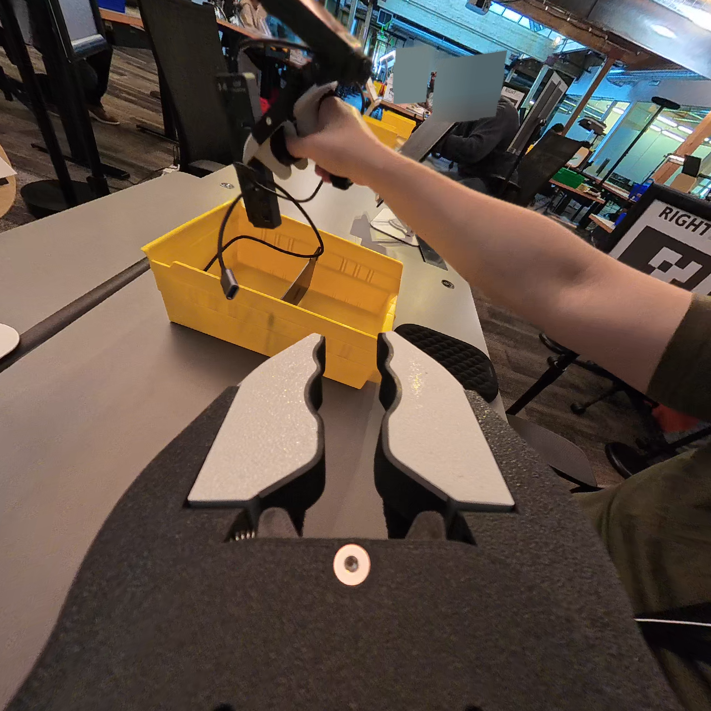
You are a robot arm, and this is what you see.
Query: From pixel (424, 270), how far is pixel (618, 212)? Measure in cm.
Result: My estimate is 544.1 centimeters.
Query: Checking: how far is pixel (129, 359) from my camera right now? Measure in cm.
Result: Pixel (129, 359) sits about 33.0 centimeters away.
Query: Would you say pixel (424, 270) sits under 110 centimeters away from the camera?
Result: Yes
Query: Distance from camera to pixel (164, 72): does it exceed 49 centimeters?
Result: Yes
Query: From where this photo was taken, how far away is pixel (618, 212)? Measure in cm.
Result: Depth: 431.9 centimeters.
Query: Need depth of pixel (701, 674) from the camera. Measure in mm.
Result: Its depth is about 249 millimeters.
